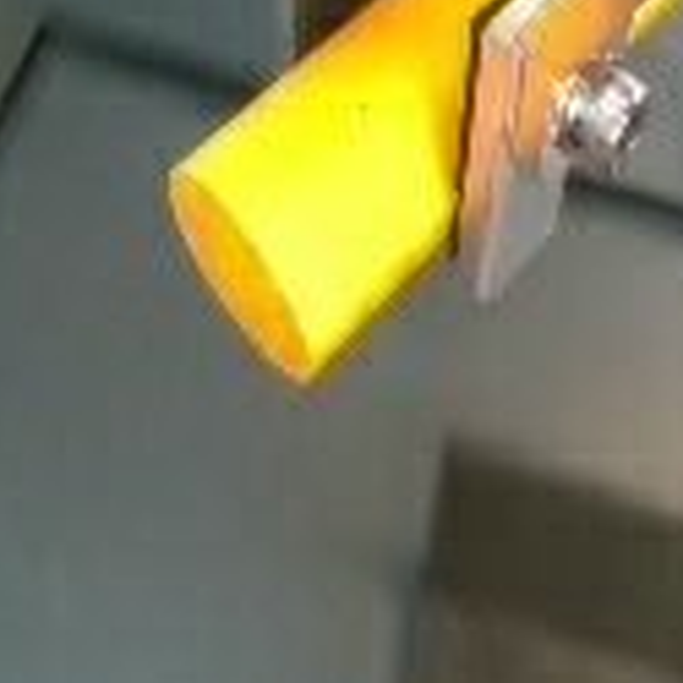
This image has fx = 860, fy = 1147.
In this photo, of pixel column 516, row 598 and pixel column 270, row 292, the more distant one is pixel column 516, row 598.
The camera sees pixel column 439, row 423 at a depth of three hundred eleven millimetres.
Straight-line distance, pixel column 407, row 417 to pixel column 439, row 423: twelve millimetres.
Straight-line distance, pixel column 346, row 549 to pixel column 270, row 292: one hundred seventy-two millimetres.
The real-world distance between pixel column 204, row 674 and pixel column 516, row 598 is approximately one hundred millimetres.
